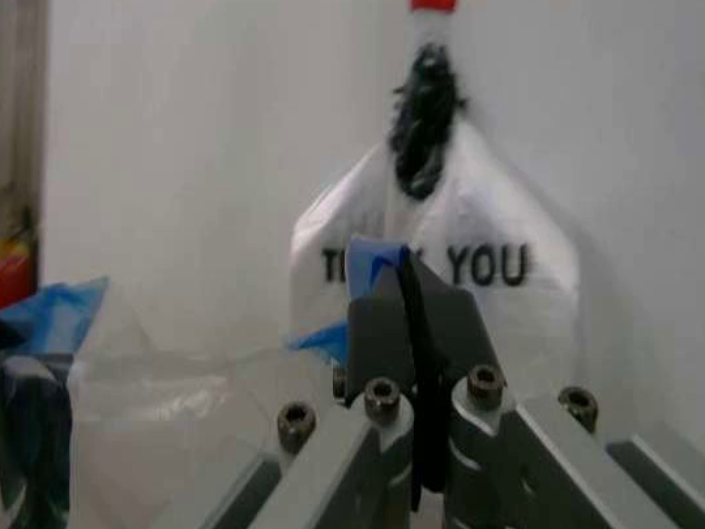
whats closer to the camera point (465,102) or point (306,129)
point (465,102)
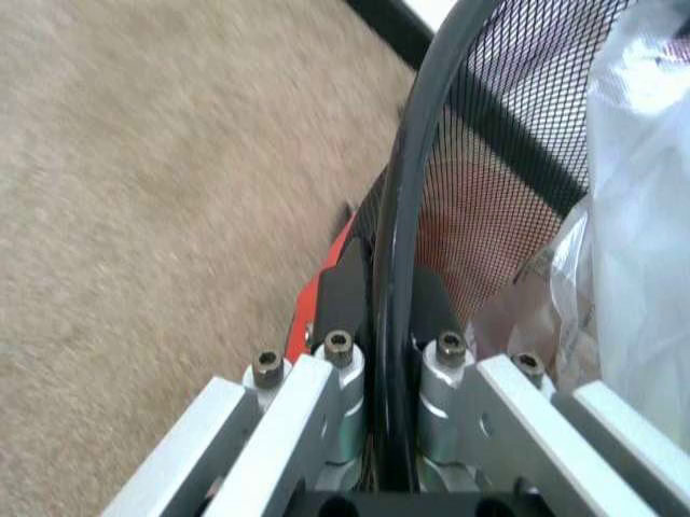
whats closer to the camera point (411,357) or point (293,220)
point (411,357)
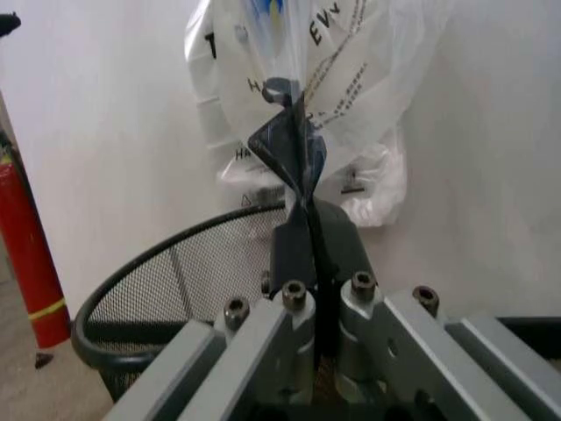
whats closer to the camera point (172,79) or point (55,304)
point (172,79)
